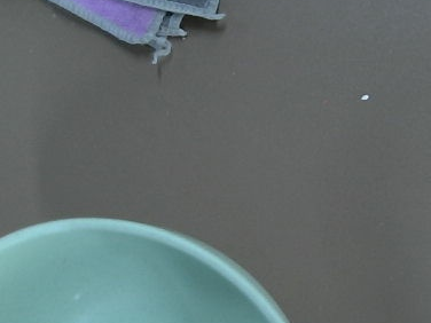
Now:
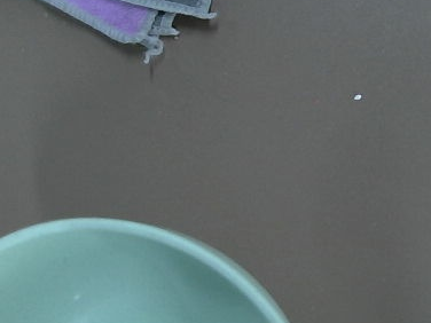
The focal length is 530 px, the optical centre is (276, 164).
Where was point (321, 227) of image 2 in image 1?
[328, 227]
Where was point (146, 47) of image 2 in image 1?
[154, 48]
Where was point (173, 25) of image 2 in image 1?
[181, 26]
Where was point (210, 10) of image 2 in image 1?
[218, 11]
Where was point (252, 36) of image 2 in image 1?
[260, 36]
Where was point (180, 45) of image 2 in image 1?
[188, 46]
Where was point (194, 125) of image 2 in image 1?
[201, 125]
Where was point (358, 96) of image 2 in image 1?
[365, 97]
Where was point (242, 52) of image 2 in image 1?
[249, 52]
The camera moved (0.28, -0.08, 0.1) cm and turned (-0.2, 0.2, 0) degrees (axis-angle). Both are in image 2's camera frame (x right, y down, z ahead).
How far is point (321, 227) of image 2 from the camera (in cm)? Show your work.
In image 1: (328, 227)
Lens distortion: small
With the camera's turn undone = (328, 227) rotated by (0.2, -0.2, 0) degrees = (326, 225)
Shift in x = 326 − 321 = 5 px, too small to triangulate
Depth by eye ≈ 26.1 cm
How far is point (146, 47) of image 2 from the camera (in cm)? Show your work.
In image 1: (154, 48)
Lens distortion: small
With the camera's turn undone = (154, 48) rotated by (0.2, -0.2, 0) degrees = (152, 46)
Shift in x = 152 − 146 = 6 px, too small to triangulate
Depth by eye ≈ 27.6 cm
